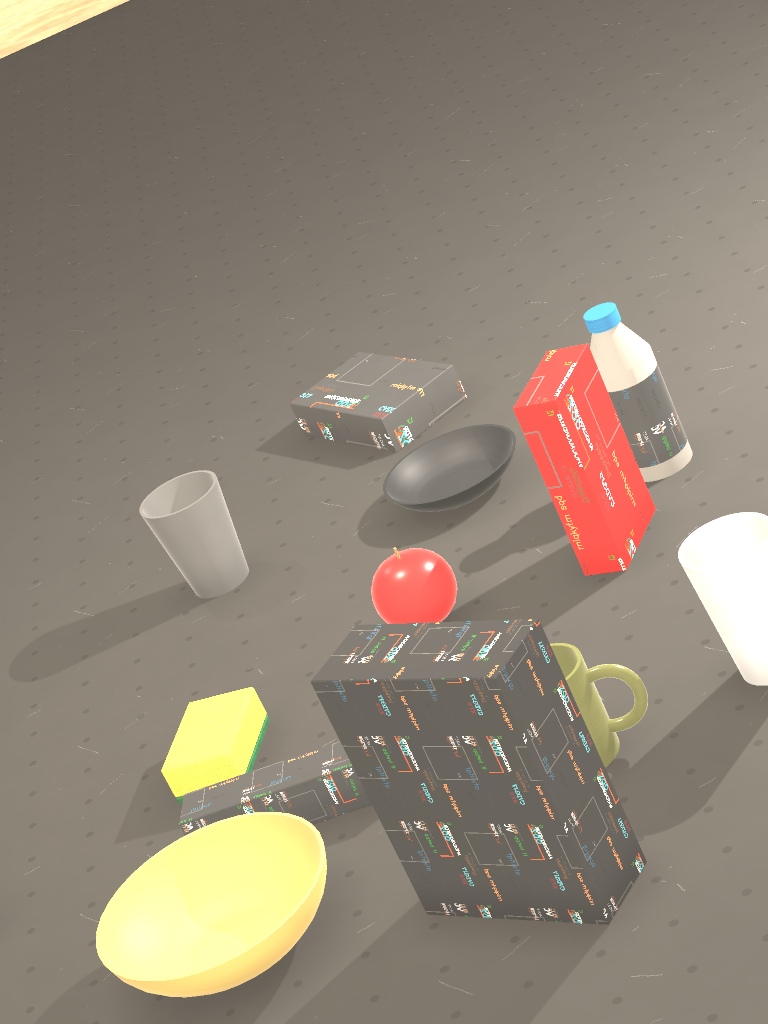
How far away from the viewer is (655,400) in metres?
2.137

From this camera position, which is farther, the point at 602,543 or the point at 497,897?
the point at 602,543

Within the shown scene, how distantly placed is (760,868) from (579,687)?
215mm

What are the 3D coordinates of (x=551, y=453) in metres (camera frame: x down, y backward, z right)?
(-0.048, -2.012, 0.137)

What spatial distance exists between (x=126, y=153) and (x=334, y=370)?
4.175 feet

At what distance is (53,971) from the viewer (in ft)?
6.173

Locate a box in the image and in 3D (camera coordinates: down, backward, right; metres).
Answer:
(585, 459), at (-0.043, -2.014, 0.165)

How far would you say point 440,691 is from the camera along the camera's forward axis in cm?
160.0

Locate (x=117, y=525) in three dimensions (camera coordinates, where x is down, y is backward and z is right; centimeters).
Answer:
(1.4, -255.2, -27.7)

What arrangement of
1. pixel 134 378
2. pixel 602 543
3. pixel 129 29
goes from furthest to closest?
pixel 129 29 → pixel 134 378 → pixel 602 543

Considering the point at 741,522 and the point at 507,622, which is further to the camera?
the point at 741,522

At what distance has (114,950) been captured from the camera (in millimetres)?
1802

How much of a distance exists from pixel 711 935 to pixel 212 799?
1.559 feet

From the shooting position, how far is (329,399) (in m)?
2.507

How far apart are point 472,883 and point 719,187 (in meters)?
1.194

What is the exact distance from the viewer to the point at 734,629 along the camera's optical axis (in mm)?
1801

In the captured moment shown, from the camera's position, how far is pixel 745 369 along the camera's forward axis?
2282mm

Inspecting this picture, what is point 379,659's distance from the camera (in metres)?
1.647
